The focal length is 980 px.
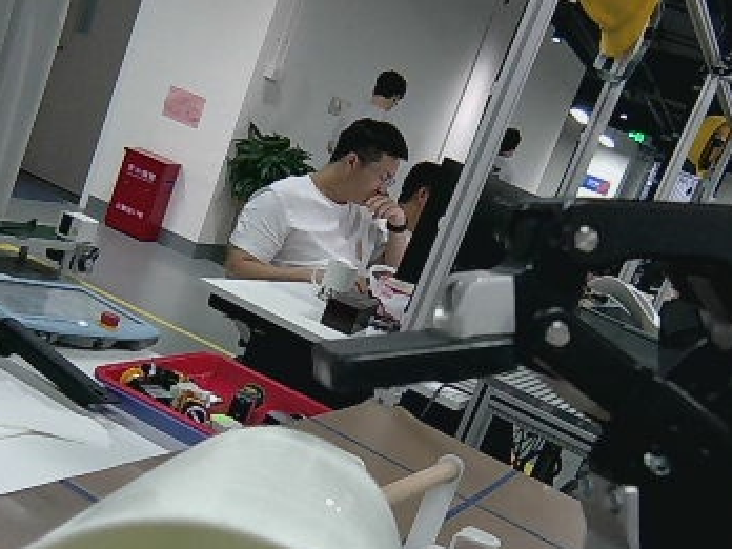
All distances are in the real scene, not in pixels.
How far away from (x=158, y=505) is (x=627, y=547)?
3.92 inches

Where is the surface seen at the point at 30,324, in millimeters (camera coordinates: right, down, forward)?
(-461, 70, 1340)

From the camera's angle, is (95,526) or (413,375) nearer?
(95,526)

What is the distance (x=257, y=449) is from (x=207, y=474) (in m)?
0.021

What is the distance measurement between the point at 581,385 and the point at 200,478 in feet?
0.257

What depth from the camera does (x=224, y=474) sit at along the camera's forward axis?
0.177 meters

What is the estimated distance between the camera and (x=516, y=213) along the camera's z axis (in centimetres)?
19.5

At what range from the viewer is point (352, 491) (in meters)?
0.197

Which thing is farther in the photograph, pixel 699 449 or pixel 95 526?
pixel 699 449

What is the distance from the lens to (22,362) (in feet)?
4.240

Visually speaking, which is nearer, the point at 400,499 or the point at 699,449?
the point at 699,449

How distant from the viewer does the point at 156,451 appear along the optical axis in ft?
3.824

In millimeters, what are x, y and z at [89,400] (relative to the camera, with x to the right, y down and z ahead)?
(-348, 159, 1219)

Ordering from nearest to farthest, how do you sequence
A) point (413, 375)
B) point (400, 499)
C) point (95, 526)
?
point (95, 526)
point (413, 375)
point (400, 499)

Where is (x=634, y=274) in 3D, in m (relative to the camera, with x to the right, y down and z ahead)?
(0.059, 0.000, 0.218)

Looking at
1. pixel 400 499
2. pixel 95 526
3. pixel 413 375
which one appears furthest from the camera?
pixel 400 499

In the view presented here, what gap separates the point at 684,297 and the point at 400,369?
0.240 feet

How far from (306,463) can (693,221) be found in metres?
0.093

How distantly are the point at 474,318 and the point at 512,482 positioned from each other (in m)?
1.179

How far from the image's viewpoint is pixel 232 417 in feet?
4.408

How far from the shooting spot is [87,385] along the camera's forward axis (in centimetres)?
122.6

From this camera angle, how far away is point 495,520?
3.766 ft

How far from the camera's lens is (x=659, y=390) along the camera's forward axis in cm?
19.7
